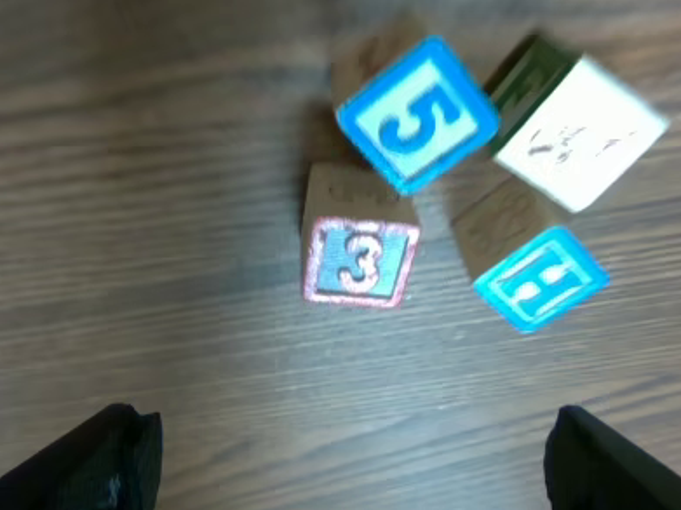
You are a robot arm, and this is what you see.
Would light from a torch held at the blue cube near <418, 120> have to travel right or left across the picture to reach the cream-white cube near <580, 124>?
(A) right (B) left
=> A
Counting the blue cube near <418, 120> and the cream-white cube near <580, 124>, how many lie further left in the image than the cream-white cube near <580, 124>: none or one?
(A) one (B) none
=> A
